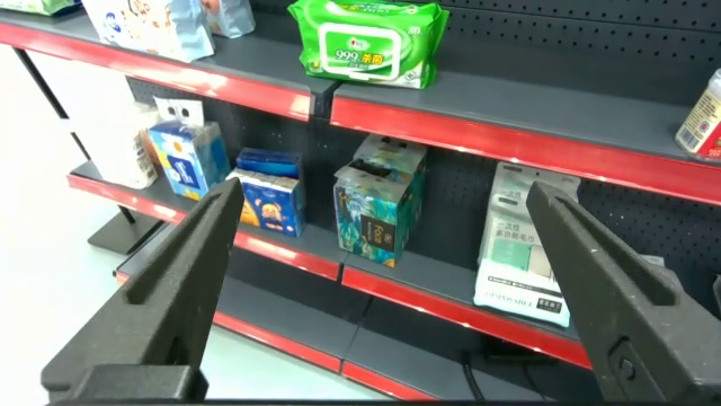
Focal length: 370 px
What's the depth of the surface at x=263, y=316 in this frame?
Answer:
That's 1.047 metres.
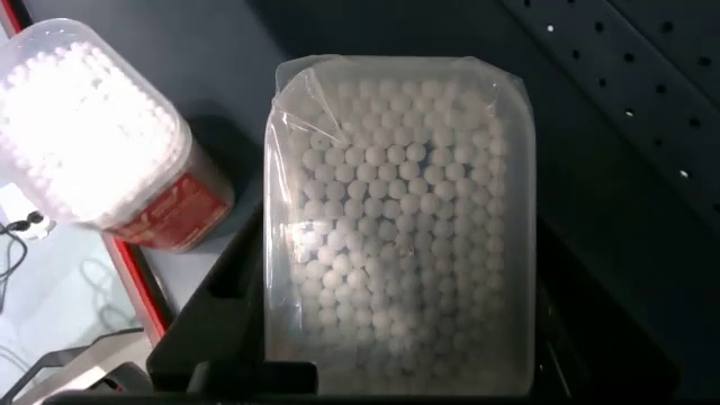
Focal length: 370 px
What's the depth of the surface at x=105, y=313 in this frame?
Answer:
That's 0.980 metres.
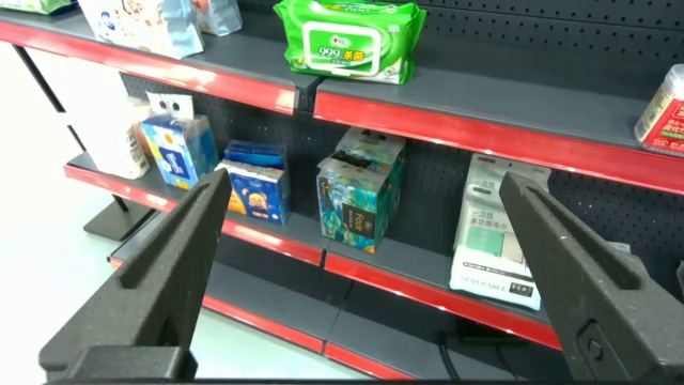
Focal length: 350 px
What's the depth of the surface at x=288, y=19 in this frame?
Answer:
That's 0.498 metres.
